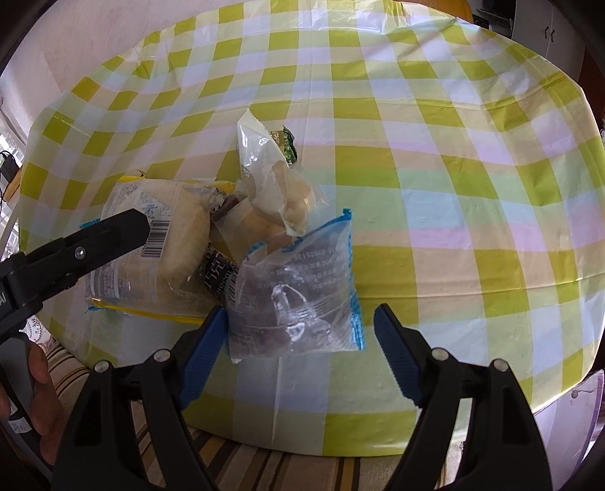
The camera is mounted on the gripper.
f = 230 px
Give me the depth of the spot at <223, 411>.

Approximately 11.7 cm.

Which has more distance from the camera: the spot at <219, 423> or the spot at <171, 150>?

The spot at <171, 150>.

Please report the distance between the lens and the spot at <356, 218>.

Approximately 17.3 cm.

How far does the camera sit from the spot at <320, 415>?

Approximately 11.3 cm.

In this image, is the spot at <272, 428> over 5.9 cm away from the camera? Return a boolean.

True

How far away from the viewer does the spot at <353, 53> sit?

Approximately 29.1 cm.

